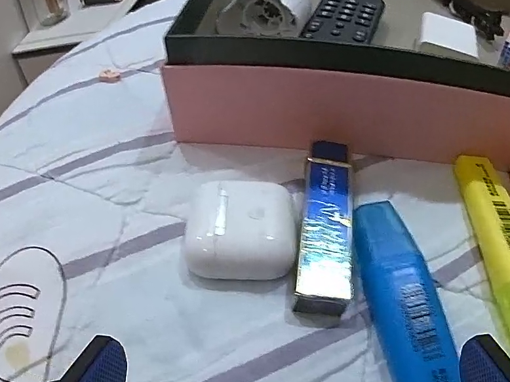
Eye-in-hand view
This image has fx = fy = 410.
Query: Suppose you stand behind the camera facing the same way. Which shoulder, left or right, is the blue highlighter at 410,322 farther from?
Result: left
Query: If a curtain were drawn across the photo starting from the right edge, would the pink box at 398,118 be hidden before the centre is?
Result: yes
